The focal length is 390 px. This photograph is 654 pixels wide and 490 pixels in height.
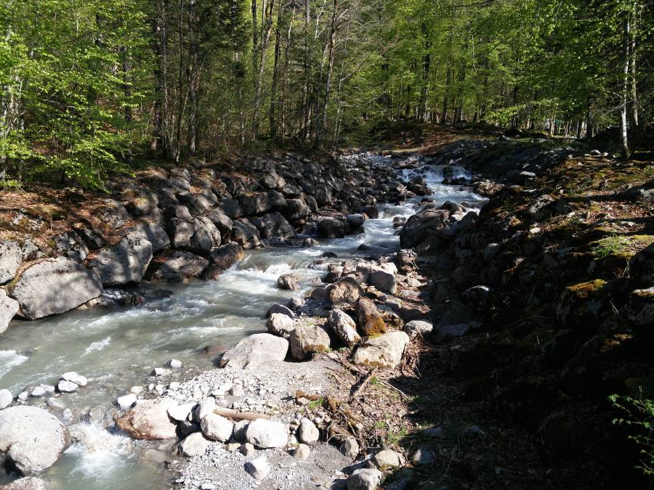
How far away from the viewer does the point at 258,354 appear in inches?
276

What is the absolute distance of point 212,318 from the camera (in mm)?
9153

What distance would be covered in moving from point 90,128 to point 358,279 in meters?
8.24

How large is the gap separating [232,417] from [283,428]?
788 millimetres

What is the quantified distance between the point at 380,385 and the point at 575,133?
4089 cm

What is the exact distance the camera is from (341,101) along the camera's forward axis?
2373 centimetres

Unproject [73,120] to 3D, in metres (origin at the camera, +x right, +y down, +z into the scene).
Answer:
(-6.98, -3.44, 10.93)

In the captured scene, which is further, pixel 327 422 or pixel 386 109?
pixel 386 109

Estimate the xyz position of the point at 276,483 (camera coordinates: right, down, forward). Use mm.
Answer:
(-564, 2661, 4410)

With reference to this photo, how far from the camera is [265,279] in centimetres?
1180

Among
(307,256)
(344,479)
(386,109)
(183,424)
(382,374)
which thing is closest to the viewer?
(344,479)

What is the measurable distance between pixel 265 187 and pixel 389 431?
13386 millimetres

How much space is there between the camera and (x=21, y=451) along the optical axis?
463cm

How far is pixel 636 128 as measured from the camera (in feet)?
42.9

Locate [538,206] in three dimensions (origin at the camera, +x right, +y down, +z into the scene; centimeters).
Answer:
(541, -98, 1005)

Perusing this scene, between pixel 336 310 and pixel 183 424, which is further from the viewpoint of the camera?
pixel 336 310

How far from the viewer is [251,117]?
19669 millimetres

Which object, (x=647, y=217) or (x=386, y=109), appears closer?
(x=647, y=217)

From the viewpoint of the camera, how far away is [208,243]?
41.5 feet

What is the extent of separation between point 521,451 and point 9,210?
11.4 metres

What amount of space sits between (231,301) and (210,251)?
309 centimetres

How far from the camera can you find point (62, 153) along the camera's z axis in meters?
11.6

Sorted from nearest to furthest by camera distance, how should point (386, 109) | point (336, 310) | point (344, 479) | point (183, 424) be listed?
point (344, 479), point (183, 424), point (336, 310), point (386, 109)
